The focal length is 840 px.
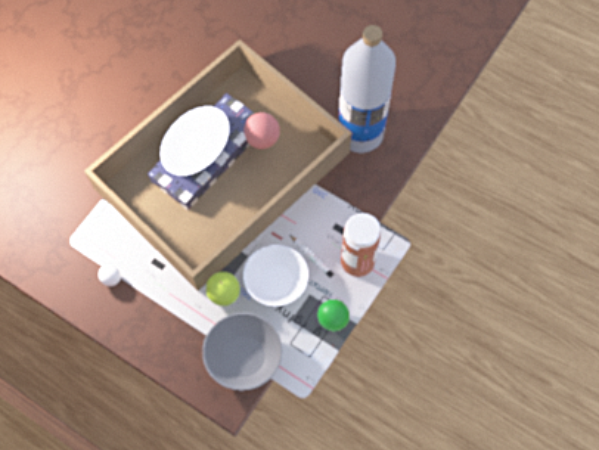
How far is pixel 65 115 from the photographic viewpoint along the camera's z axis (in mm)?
1673

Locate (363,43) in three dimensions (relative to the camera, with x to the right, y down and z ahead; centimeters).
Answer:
(10.2, -29.2, 137.8)

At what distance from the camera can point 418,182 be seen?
2.571m

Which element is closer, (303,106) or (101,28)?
(303,106)

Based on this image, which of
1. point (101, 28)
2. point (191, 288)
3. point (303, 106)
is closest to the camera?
point (191, 288)

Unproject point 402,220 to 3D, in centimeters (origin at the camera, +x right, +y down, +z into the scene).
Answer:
(30.3, -1.2, 252.0)

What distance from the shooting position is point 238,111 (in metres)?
1.627

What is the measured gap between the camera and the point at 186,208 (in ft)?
5.175

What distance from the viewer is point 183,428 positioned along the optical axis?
89.37 inches

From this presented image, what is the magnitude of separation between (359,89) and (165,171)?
39.9 centimetres

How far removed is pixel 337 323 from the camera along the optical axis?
4.738 feet

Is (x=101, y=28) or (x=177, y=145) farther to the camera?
(x=101, y=28)

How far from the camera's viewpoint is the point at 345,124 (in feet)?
5.131

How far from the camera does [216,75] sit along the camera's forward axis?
1656mm

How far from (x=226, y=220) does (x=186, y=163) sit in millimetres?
131

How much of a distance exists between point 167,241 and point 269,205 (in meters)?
0.210

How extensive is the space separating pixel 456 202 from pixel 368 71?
120.6cm

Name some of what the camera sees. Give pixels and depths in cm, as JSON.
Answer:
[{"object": "bottle", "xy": [366, 89], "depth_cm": 143.2}, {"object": "plate", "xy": [195, 140], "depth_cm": 158.2}, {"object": "ball", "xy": [334, 315], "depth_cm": 144.1}, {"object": "bowl", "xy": [276, 275], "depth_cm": 152.5}]
